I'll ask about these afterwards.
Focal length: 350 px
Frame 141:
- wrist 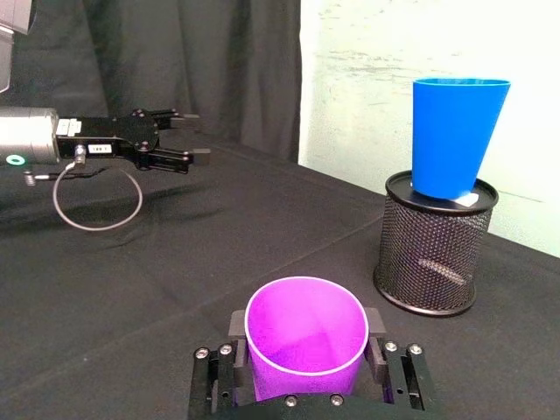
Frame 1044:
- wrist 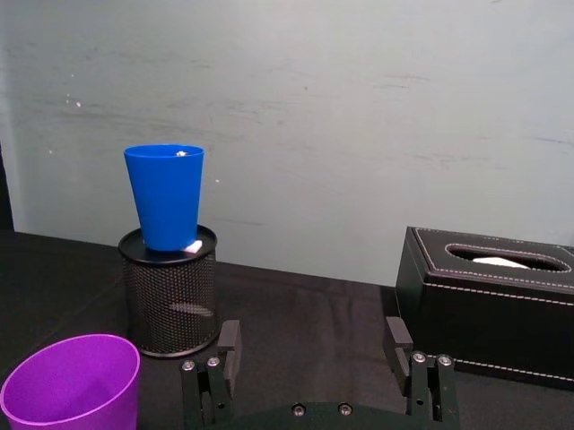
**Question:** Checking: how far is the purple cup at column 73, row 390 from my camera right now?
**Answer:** 211 millimetres.

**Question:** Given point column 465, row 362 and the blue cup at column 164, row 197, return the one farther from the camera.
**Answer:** Point column 465, row 362.

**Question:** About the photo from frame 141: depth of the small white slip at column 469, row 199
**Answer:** 257 millimetres.

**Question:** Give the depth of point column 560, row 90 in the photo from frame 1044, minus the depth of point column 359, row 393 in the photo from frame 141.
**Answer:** 413 millimetres.

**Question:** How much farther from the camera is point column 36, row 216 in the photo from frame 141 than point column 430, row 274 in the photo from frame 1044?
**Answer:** 143 millimetres.

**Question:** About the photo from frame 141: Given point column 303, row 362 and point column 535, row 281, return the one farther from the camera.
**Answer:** Point column 535, row 281.

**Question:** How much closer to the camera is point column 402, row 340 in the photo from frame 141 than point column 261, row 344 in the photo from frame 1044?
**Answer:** 79 millimetres.

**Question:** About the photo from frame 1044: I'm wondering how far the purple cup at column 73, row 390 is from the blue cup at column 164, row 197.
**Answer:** 138 millimetres.

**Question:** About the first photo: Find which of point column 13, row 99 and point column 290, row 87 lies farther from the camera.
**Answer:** Point column 290, row 87.

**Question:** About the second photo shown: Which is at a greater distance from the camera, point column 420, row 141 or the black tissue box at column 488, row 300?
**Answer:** Point column 420, row 141.

